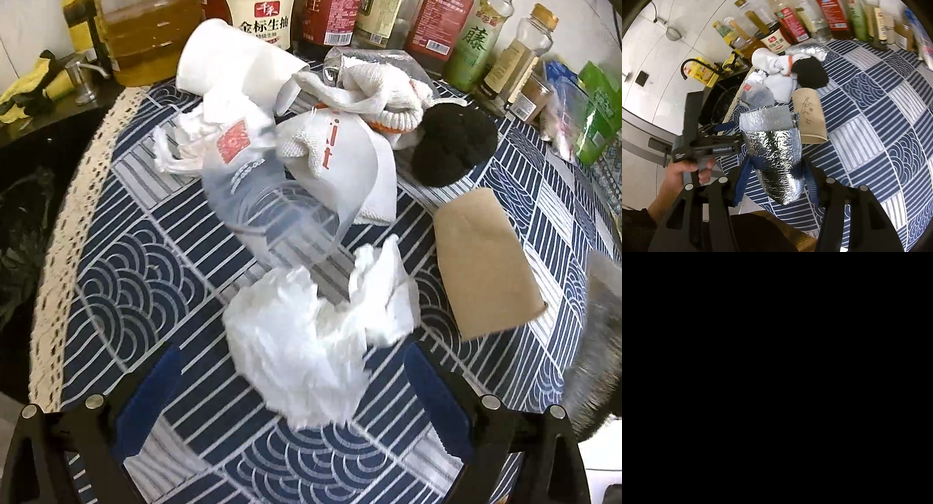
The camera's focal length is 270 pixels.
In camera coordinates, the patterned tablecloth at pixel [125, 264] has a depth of 146 mm.
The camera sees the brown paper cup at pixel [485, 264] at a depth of 135 mm.
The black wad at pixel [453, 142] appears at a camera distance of 153 mm.
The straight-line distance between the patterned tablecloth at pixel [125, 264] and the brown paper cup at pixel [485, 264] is 218 mm.
